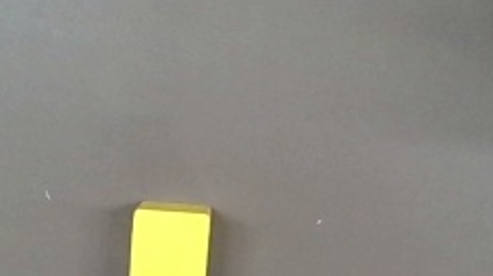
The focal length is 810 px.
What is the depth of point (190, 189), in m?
0.57
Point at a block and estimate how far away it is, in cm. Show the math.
Position in the image: (171, 250)
Endpoints: (130, 242), (211, 248)
Size in pixels = √((211 − 130)² + (248 − 242)²) = 81 px
Actual size ≈ 5.3 cm
Depth = focal length × actual size / size in pixels = 810 × 5.3 / 81 = 53.0 cm
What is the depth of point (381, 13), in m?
0.55
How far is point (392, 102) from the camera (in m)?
0.56
